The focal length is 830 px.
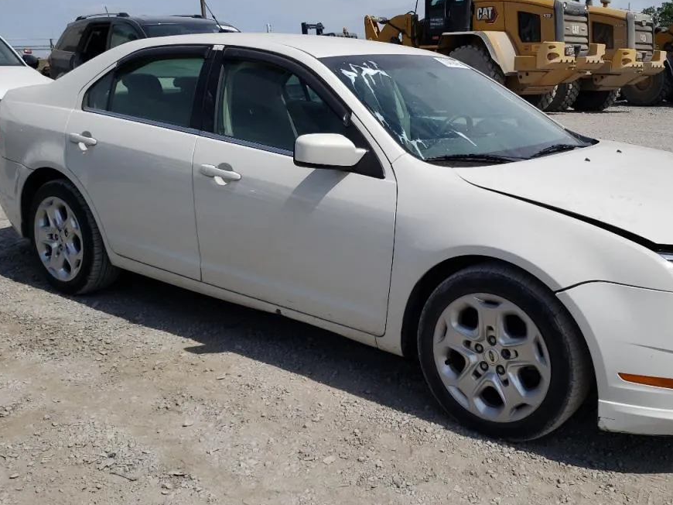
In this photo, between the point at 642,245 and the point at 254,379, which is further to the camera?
the point at 254,379

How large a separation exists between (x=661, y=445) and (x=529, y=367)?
2.12 ft

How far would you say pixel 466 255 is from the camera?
333 centimetres

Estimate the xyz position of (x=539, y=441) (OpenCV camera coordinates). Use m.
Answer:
(0.82, 0.76, 3.33)

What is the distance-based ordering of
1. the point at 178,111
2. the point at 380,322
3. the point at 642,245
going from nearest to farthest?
the point at 642,245 < the point at 380,322 < the point at 178,111

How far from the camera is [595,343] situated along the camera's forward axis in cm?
300

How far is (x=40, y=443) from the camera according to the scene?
11.3 ft

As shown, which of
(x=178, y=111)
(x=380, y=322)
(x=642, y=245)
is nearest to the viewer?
(x=642, y=245)

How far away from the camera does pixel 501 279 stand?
317 cm

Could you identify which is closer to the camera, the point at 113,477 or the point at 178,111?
the point at 113,477

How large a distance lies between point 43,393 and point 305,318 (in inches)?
48.2

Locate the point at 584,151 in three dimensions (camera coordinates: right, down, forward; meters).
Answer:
(1.22, -0.50, 4.02)

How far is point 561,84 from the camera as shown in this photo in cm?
1748

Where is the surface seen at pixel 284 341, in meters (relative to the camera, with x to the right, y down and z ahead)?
(-0.27, 0.47, 4.45)

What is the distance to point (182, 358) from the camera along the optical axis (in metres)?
4.26

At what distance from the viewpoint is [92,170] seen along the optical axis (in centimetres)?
478

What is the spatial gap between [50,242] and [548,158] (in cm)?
309

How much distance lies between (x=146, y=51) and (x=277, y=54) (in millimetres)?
1021

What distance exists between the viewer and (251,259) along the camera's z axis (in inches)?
160

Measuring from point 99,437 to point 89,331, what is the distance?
4.14ft

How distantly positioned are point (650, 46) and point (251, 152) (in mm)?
17058

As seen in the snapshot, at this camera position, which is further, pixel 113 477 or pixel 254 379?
pixel 254 379

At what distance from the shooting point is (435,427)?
348 centimetres
